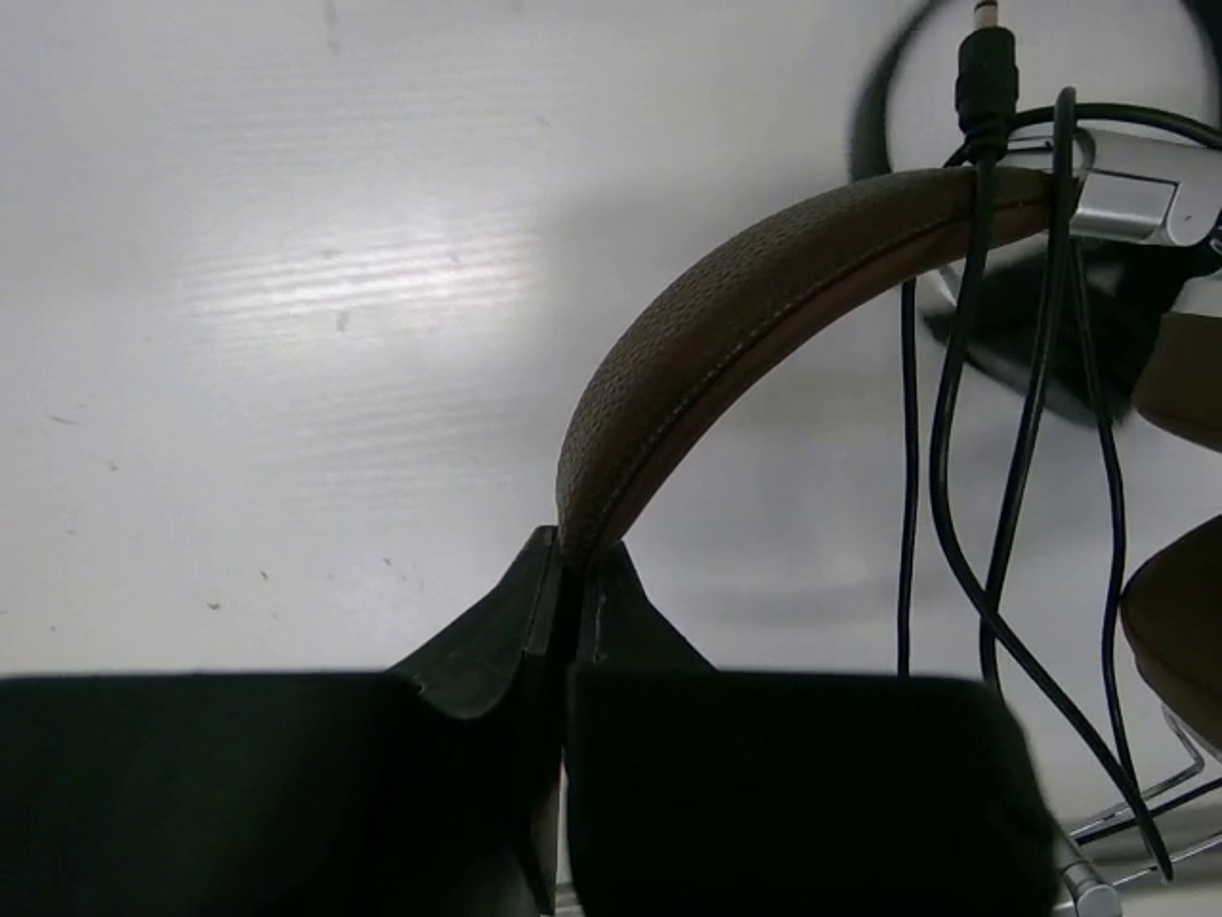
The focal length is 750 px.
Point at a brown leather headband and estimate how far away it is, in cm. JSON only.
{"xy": [842, 247], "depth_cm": 10.7}
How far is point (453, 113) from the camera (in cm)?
26.7
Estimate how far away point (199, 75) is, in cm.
25.9
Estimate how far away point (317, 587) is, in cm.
31.0
